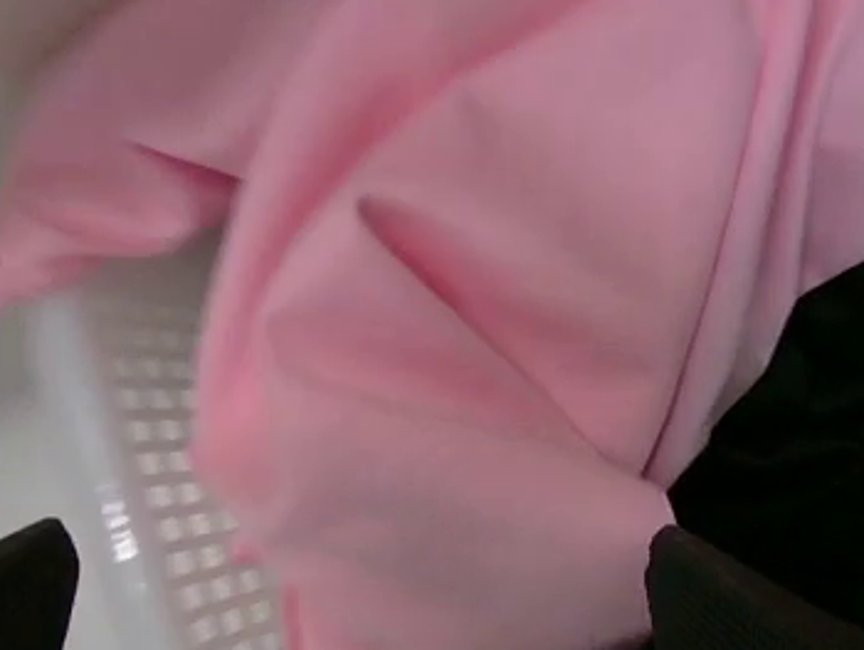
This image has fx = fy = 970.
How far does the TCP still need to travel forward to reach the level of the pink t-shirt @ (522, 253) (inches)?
Estimated 3in.
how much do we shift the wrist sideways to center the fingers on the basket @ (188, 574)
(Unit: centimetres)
It's 5cm to the left.
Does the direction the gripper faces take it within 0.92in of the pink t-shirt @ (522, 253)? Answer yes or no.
no
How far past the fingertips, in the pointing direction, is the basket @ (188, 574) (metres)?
Something like 0.06m.
